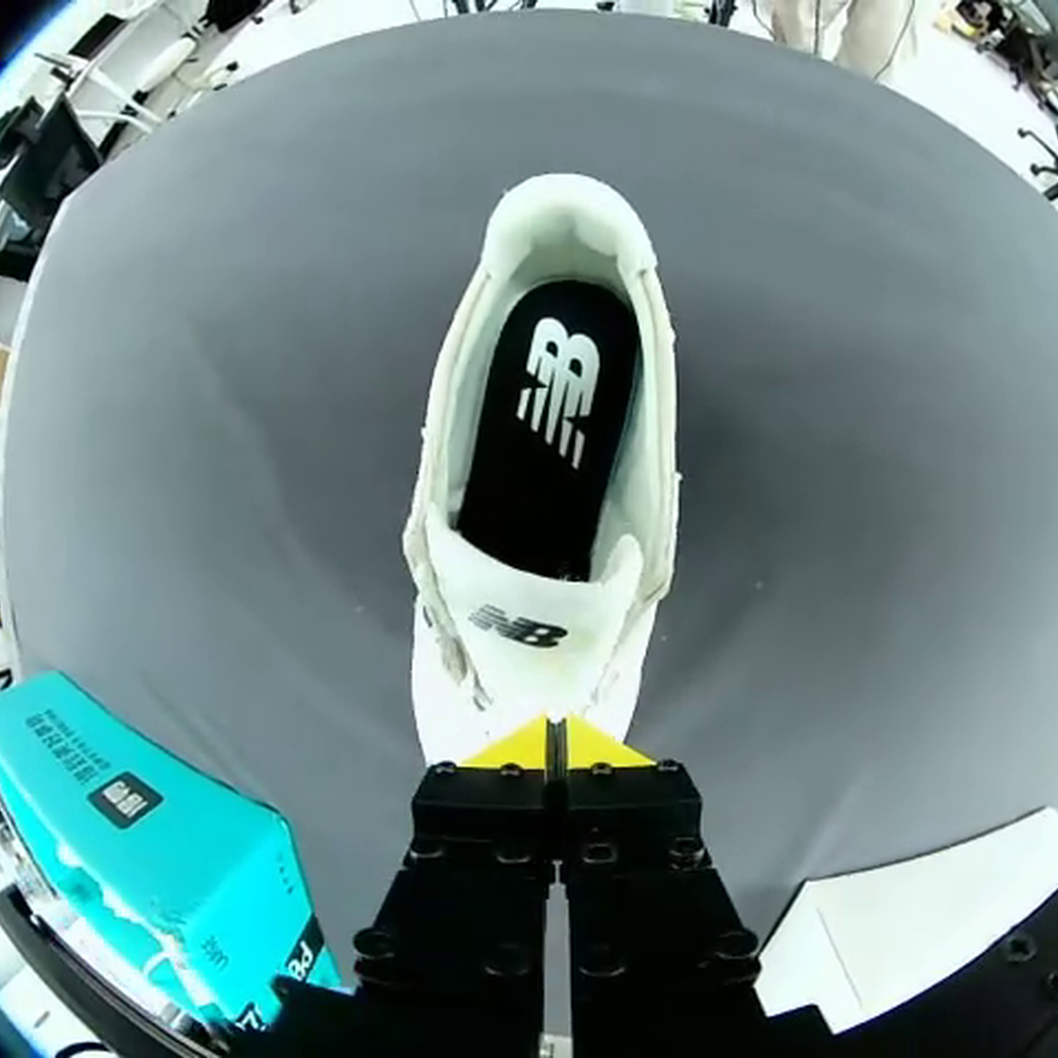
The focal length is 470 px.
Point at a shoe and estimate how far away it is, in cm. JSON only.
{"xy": [545, 512], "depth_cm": 19.0}
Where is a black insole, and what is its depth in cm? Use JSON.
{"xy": [565, 364], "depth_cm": 18.1}
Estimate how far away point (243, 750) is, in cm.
25.9
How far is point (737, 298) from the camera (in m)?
0.210
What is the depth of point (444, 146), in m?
0.209
